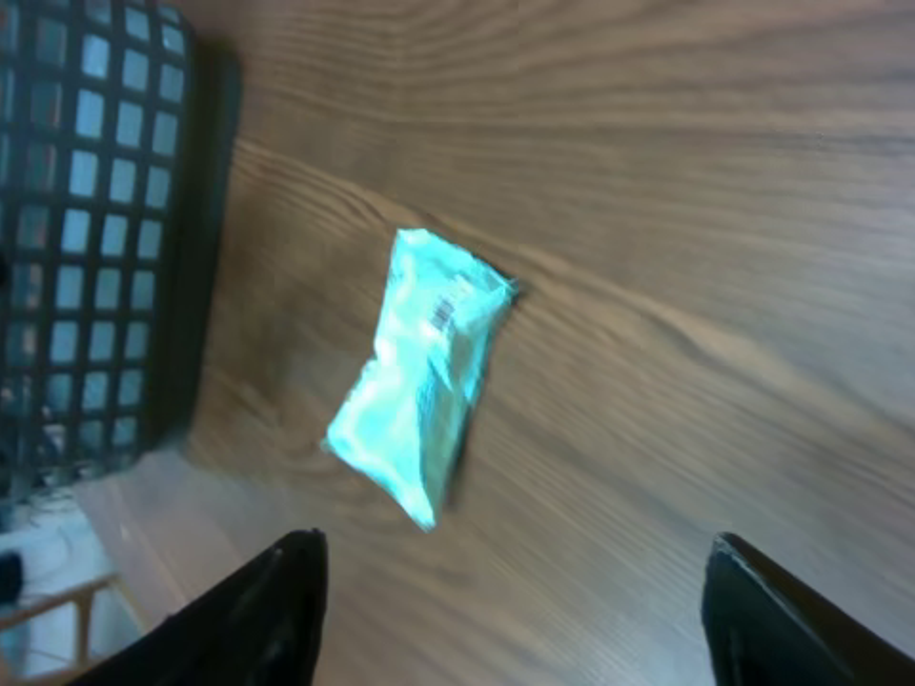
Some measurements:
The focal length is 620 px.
1. How far away does the teal packet sit from the point where this was shot?
about 29.9 cm
2. Sideways distance, fingertips to the teal packet?
left: 5.5 cm
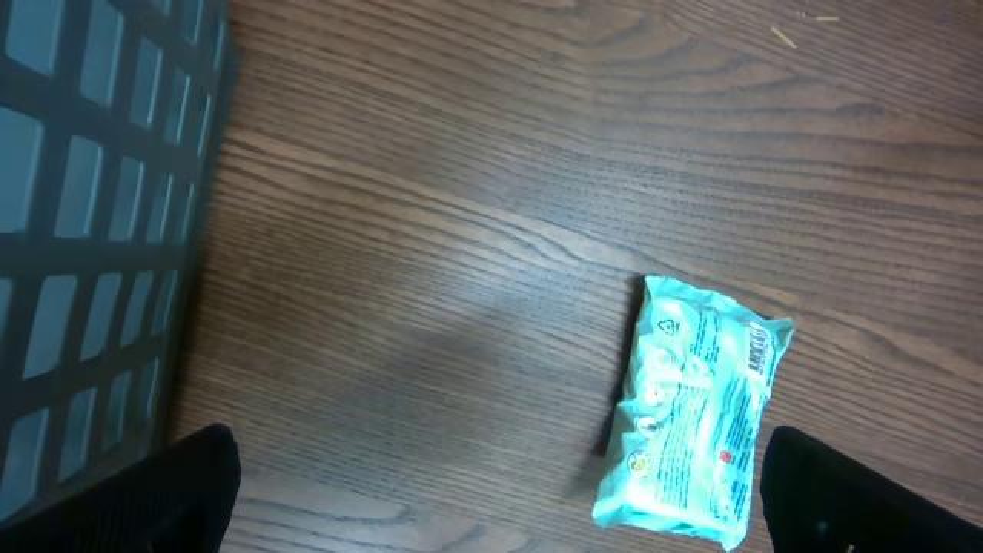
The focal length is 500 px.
3. How far away does the teal packet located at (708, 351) sit from the point where this was shot?
about 25.0 cm
4. Sideways distance, fingertips to the teal packet?
right: 10.9 cm
